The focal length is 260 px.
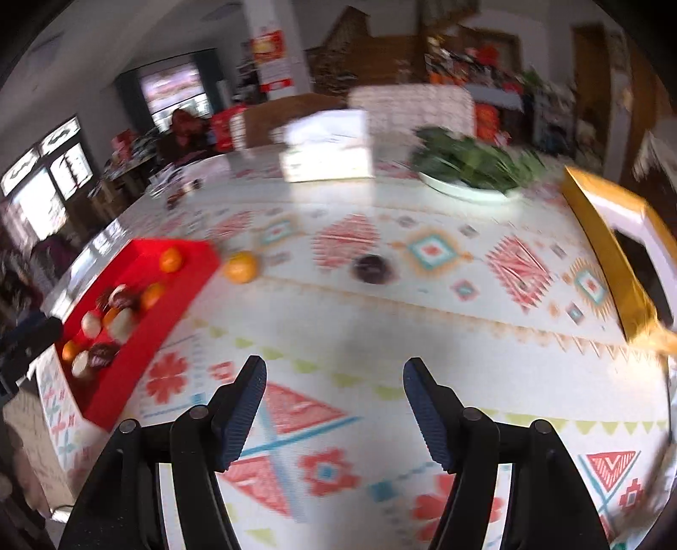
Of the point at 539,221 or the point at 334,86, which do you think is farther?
the point at 334,86

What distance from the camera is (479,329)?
17.2 centimetres

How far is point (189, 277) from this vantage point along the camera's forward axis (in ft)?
0.79

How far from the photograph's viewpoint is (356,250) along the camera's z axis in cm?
25.9

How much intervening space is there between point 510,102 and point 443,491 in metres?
2.86

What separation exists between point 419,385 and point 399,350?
8.6 centimetres

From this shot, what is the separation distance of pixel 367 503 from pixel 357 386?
7.8 cm

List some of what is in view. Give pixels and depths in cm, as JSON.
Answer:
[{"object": "patterned counter", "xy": [379, 339], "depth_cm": 18.2}]

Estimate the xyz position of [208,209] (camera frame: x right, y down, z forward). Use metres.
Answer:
(-0.235, -0.123, 0.425)

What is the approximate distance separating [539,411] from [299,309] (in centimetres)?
20.2

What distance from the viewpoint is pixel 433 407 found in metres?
0.07

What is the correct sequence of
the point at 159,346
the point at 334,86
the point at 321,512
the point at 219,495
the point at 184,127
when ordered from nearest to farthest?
the point at 219,495
the point at 321,512
the point at 159,346
the point at 184,127
the point at 334,86

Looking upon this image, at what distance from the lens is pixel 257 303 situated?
0.753 ft

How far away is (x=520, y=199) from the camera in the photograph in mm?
291

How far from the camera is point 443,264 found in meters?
0.23

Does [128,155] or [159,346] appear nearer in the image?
[159,346]

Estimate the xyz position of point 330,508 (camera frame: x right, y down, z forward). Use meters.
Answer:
(-0.004, 0.130, 0.103)

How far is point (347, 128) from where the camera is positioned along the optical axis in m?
0.36
